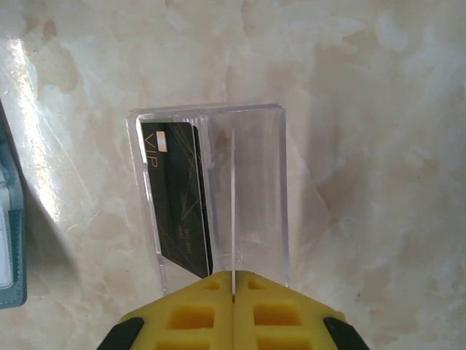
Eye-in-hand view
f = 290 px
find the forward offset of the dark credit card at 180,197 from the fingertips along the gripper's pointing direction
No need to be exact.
62 millimetres
